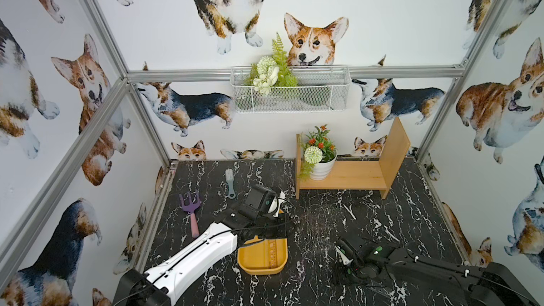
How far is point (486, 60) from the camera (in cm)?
87.7
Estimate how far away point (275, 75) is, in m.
0.80
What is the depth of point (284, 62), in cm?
80.4
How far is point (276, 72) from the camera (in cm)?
79.9
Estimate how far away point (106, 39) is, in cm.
82.6
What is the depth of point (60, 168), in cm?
64.5
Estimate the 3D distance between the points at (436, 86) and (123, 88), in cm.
114.1
